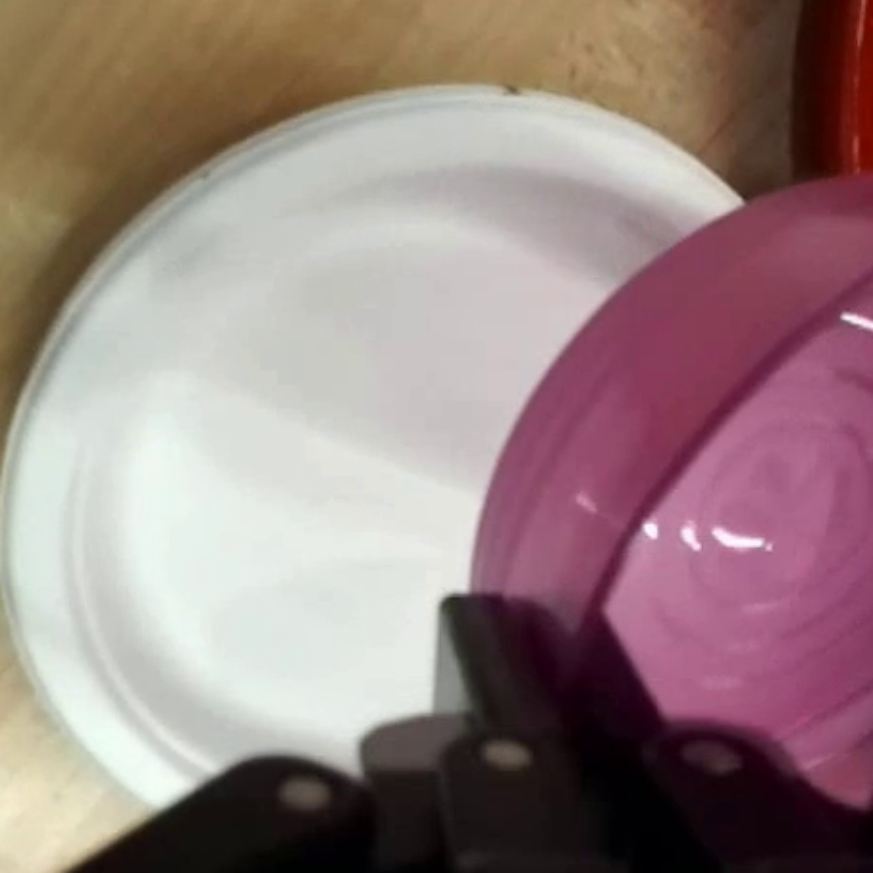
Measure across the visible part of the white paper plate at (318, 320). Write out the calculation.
Actual size ≈ 13.7 cm
Edges: (93, 756), (502, 89)
Size in pixels = √((502 - 93)² + (756 - 89)²) = 782 px
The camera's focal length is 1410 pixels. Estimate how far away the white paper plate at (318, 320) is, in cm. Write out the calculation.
Depth = focal length · actual size / size in pixels = 1410 · 13.7 / 782 = 24.7 cm
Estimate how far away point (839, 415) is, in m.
0.200
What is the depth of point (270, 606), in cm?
26.9
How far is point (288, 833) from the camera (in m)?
0.113
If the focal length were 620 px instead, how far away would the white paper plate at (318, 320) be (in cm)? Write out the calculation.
Depth = focal length · actual size / size in pixels = 620 · 13.7 / 782 = 10.9 cm
